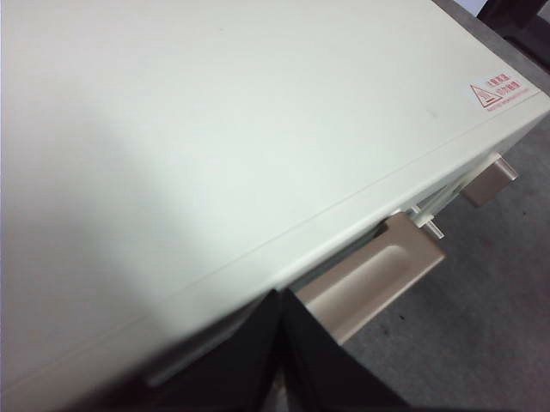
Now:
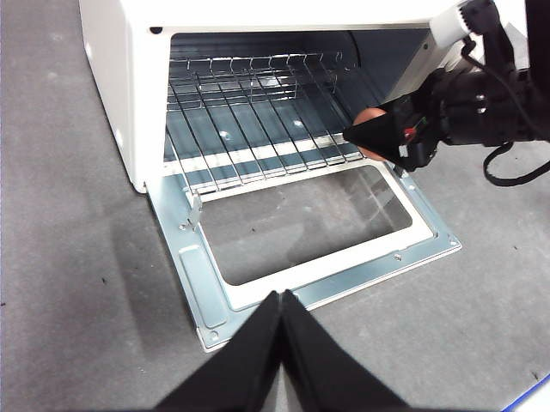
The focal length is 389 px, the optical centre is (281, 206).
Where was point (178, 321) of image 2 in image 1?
out of view
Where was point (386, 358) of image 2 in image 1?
out of view
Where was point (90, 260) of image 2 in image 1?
out of view
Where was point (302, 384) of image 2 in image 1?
on the gripper
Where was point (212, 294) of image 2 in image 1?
out of view
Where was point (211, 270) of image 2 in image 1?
out of view
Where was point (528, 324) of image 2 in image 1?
out of view
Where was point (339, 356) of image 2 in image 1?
on the gripper
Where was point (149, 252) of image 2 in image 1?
out of view
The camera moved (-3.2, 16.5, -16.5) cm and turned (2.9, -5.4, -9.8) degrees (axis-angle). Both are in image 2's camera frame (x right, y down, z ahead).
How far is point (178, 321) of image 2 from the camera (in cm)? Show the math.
Same point in image 1: out of view, so can't triangulate
Depth ≈ 33.7 cm
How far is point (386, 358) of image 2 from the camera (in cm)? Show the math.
Same point in image 1: out of view, so can't triangulate
Depth ≈ 37.2 cm
